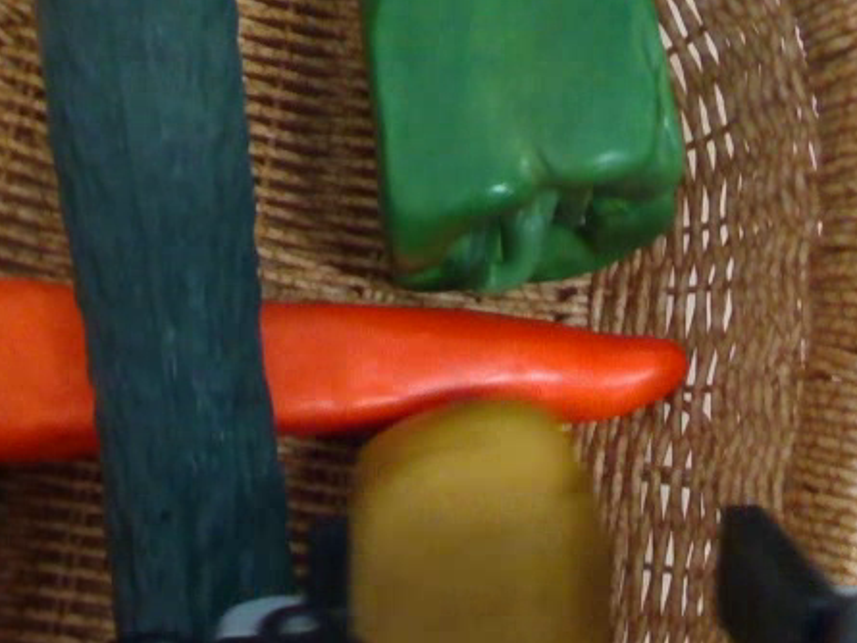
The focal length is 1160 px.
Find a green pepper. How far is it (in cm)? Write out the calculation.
Location: (520, 112)
Endpoints: (377, 136), (674, 107)
Size in pixels = sqrt((674 - 377)**2 + (136 - 107)**2) = 298 px
True size ~ 5.7 cm
Distance from the camera = focal length * true size / size in pixels = 1160 * 5.7 / 298 = 22.2 cm
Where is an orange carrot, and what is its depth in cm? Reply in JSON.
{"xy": [484, 366], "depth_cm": 26.0}
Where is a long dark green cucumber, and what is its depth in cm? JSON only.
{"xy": [164, 355], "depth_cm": 21.4}
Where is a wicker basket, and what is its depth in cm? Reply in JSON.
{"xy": [809, 260], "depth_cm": 23.9}
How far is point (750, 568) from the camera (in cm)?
17.5
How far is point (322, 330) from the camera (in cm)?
25.6
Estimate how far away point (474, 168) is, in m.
0.226
